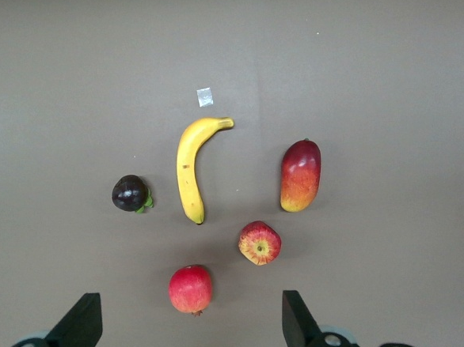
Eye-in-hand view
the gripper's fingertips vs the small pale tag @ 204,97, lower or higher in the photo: lower
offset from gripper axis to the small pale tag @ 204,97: left by 5 mm / up by 177 mm
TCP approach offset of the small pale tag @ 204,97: 383 mm
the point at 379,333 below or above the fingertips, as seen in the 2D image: below
